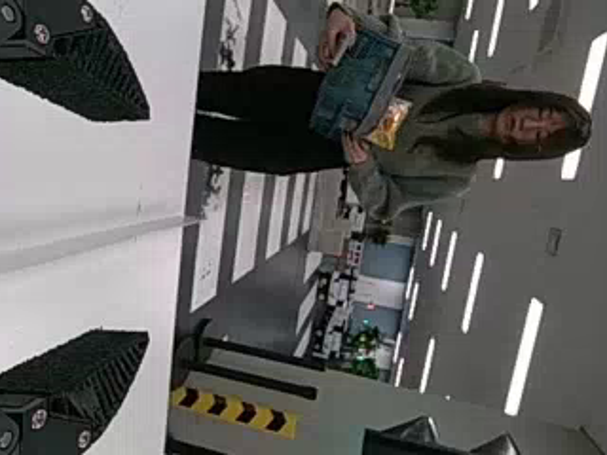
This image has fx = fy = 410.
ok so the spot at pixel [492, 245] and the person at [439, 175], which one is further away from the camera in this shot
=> the spot at pixel [492, 245]
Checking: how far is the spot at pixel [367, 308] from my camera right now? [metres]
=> 14.384 metres
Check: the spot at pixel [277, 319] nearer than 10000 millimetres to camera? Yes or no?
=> yes
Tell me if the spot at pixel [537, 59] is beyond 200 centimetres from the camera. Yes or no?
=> yes
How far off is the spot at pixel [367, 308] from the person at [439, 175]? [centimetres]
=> 1337.4 centimetres
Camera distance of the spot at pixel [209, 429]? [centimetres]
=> 252.9 centimetres
